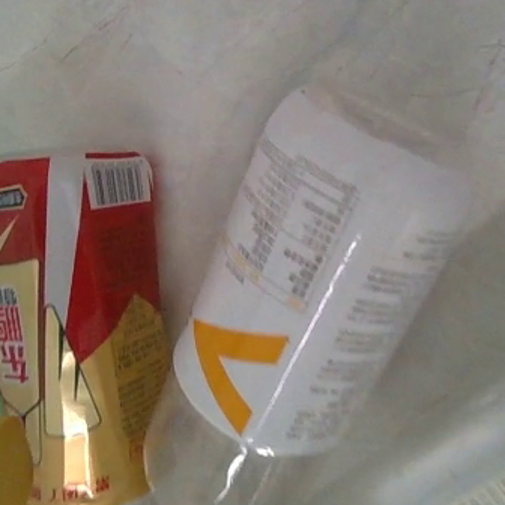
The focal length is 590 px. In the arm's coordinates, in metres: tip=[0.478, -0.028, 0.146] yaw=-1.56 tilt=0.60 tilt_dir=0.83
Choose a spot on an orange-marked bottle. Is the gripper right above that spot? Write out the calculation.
Orange-marked bottle: pixel (305, 296)
Where the gripper would land: (455, 298)
Error right in the picture ≈ -0.027 m
Error up in the picture ≈ 0.010 m
Picture right, in the arm's axes = (cos(yaw), sin(yaw)) = (cos(-1.56), sin(-1.56)) = (0.011, -1.000)
Picture up, in the arm's axes = (-sin(yaw), cos(yaw)) = (1.000, 0.011)
Move = error right * picture right + error up * picture up = -0.027 * (0.011, -1.000) + 0.010 * (1.000, 0.011) = (0.010, 0.027) m
New position = tip + move = (0.478, -0.028) + (0.010, 0.027) = (0.488, -0.001) m
Distance to move = sqrt(0.010^2 + 0.027^2) = 0.029 m
Lined up (within 0.02 m)? 0.029 >= 0.02, so no
